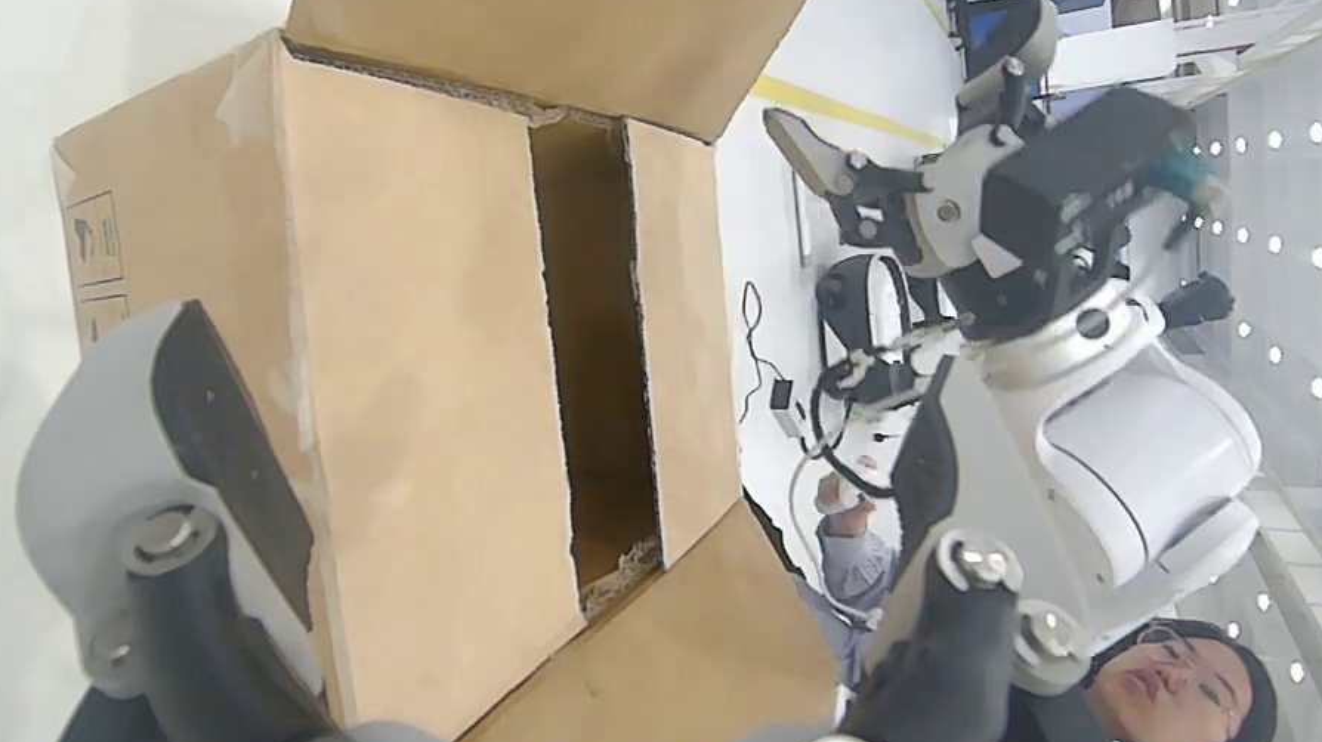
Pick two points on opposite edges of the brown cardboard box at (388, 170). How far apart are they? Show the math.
True size ~ 31.1 cm
Opposite edges: (56, 175), (711, 166)
Size in pixels = sqrt((711 - 56)**2 + (175 - 166)**2) = 655 px
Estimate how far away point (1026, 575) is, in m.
0.084
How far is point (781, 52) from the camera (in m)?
3.120
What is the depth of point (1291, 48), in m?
5.654
